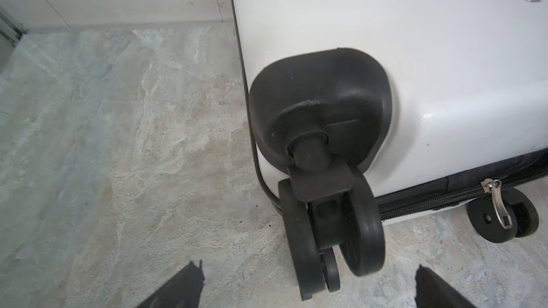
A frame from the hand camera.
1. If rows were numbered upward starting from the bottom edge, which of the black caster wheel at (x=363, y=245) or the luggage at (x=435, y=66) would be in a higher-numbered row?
the luggage
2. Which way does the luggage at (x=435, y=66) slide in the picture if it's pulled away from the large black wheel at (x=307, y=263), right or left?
right
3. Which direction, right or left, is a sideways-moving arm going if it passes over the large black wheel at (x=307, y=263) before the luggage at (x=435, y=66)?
right
